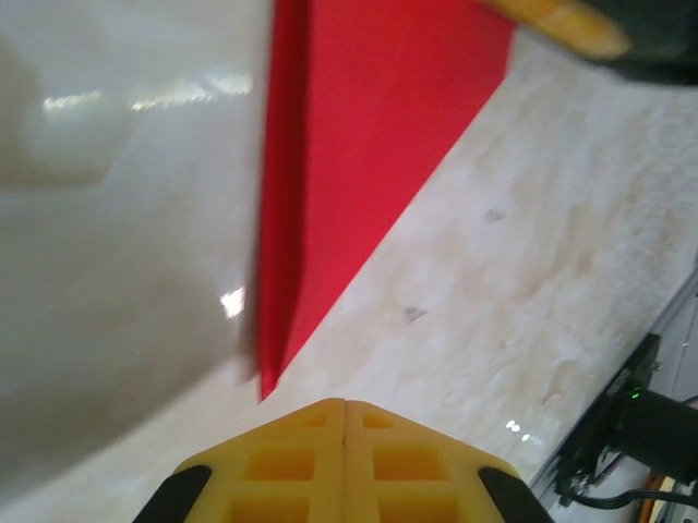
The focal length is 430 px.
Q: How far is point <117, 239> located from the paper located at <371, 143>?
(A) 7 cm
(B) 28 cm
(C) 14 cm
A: A
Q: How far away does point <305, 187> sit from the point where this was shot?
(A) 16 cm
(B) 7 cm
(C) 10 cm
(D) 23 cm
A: C
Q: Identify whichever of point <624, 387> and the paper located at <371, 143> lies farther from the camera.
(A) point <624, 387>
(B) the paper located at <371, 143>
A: A
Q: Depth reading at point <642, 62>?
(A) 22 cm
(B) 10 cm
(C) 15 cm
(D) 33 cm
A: B
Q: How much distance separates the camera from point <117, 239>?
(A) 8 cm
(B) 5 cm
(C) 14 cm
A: A
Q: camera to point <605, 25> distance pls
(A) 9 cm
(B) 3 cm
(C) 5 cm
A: A
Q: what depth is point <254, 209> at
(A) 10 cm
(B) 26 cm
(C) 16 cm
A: A
